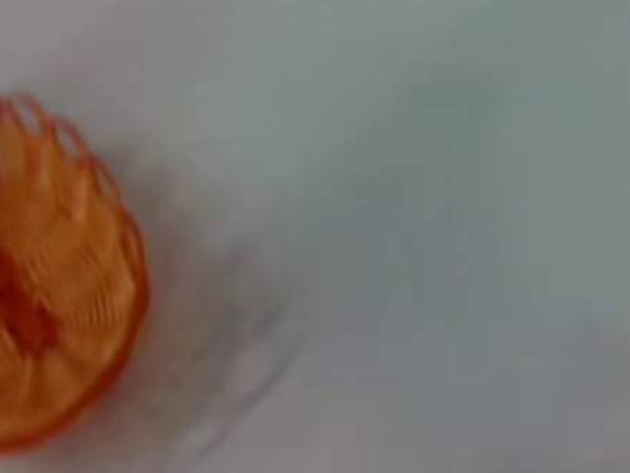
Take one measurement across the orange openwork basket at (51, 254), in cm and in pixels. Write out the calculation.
True size ≈ 13.1 cm
Edge pixels: (53, 119), (53, 434)
Size in pixels = 434 − 119 = 315 px
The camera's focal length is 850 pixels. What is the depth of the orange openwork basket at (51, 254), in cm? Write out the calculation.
Distance = focal length × true size / size in pixels = 850 × 13.1 / 315 = 35.3 cm
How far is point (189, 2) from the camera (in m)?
0.464
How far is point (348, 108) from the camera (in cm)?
40.0
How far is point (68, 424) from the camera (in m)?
0.314
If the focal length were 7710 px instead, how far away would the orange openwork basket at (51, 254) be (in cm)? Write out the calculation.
Distance = focal length × true size / size in pixels = 7710 × 13.1 / 315 = 320.6 cm
